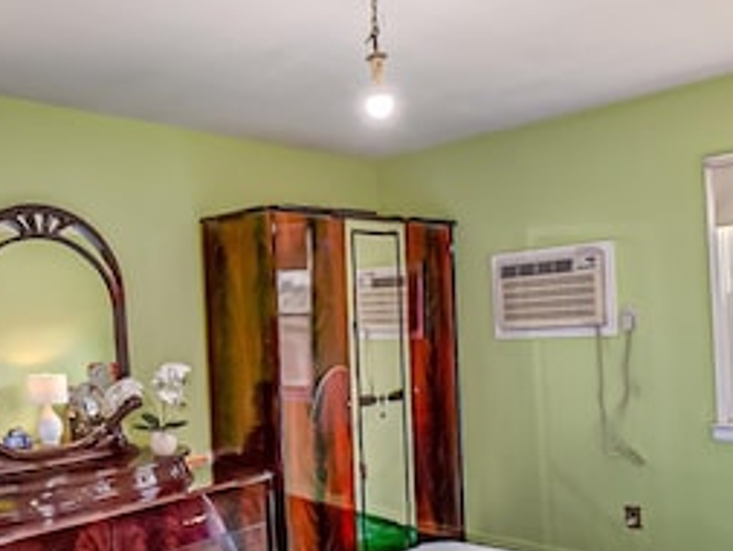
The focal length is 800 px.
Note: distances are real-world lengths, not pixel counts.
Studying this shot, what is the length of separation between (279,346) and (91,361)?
0.90 m

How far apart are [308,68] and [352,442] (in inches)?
77.0

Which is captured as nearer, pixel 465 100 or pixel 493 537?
pixel 465 100

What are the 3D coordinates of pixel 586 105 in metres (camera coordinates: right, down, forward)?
(1.05, -0.84, 4.19)

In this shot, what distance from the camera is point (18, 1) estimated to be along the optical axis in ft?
7.53

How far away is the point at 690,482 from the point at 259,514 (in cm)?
203

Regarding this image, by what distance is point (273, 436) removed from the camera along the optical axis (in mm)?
3823

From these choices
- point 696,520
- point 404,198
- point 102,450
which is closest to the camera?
point 102,450

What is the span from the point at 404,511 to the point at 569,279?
1518 millimetres

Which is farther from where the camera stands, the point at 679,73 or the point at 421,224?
the point at 421,224

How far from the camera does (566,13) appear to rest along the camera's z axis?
2.86 m

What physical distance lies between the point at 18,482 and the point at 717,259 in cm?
323

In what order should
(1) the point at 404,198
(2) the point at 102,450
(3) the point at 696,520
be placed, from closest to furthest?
(2) the point at 102,450 → (3) the point at 696,520 → (1) the point at 404,198

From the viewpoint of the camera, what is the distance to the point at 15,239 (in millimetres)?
3222

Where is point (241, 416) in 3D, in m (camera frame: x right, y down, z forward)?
(-0.64, 0.70, 3.92)

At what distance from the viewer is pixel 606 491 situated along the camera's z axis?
168 inches

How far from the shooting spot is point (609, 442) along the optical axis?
4.26m

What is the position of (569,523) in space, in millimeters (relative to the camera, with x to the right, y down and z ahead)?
(1022, 1299, 4404)

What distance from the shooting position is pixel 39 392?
3105 mm

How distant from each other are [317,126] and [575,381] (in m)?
1.88

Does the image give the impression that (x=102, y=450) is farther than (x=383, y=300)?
No

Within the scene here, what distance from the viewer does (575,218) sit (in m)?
4.35

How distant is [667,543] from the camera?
4100 mm
